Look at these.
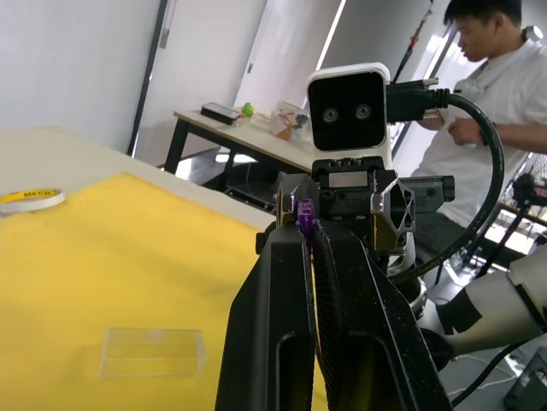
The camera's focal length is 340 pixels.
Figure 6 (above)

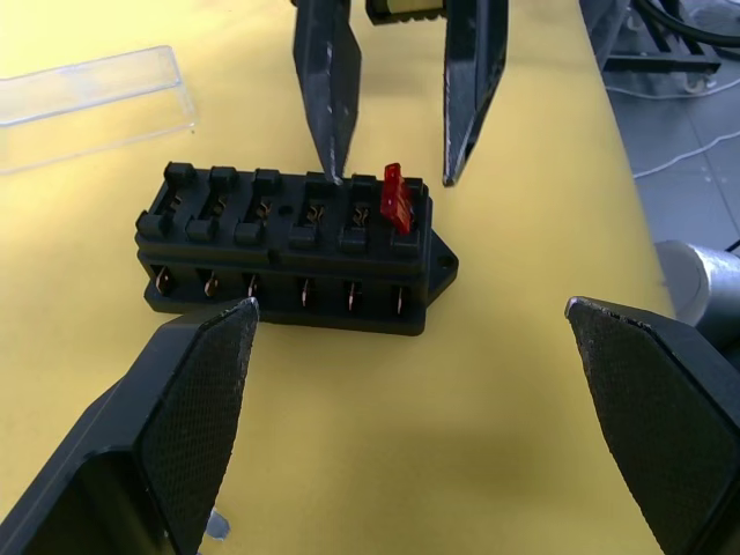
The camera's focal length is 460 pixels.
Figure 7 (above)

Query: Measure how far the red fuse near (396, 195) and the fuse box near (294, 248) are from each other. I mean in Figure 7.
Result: 34 mm
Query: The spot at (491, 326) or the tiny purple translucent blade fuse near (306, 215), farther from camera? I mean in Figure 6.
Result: the spot at (491, 326)
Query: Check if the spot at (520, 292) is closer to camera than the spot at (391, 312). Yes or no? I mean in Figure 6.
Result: no
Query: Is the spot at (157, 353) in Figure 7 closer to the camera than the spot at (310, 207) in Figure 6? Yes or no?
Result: yes
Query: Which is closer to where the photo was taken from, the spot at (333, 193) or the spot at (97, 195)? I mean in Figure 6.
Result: the spot at (333, 193)
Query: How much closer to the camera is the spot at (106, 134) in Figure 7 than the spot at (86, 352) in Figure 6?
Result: 81 mm
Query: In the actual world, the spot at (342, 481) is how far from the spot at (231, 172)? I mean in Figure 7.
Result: 102 mm
